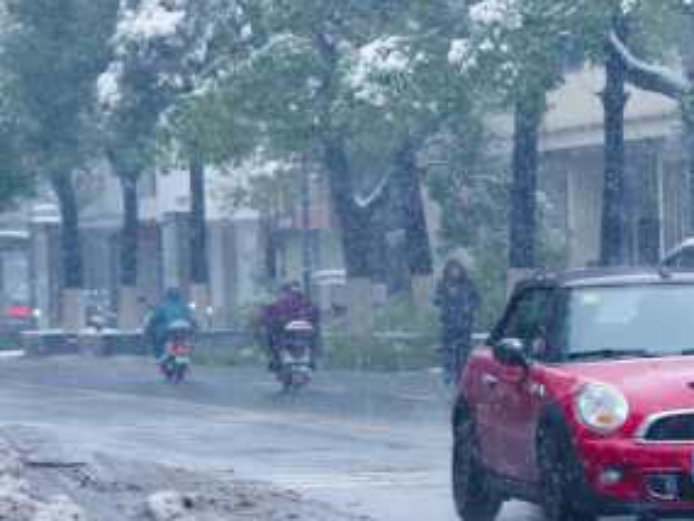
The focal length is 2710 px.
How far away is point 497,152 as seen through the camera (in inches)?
2377

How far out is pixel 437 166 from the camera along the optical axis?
185 feet

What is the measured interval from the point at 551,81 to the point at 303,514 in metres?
22.6

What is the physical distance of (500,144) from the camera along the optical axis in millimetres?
60379

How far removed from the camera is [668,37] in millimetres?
39277

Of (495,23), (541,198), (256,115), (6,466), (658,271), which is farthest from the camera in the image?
(541,198)

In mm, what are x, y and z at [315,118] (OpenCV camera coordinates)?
(-525, -2368, 45164)

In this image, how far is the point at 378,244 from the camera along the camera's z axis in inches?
2358

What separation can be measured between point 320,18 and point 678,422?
30619mm

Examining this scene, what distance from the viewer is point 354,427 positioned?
1123 inches

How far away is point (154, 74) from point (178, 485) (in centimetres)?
3533

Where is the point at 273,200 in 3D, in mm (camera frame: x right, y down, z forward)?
(-1720, -1409, 64230)

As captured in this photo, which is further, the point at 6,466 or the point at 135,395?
the point at 135,395

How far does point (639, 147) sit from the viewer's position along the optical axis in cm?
5785

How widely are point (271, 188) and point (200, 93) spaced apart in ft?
52.4

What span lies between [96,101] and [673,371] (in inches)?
1775

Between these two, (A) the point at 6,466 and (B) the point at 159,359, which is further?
(B) the point at 159,359

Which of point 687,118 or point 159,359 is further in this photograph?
point 159,359

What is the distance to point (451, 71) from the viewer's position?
39735 mm

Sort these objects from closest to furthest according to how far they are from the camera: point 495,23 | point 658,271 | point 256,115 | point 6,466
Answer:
point 658,271 < point 6,466 < point 495,23 < point 256,115

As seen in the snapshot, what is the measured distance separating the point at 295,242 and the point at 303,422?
155ft

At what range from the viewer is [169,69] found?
54.1 meters

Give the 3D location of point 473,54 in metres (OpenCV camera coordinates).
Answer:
(1.80, -2.94, 38.65)
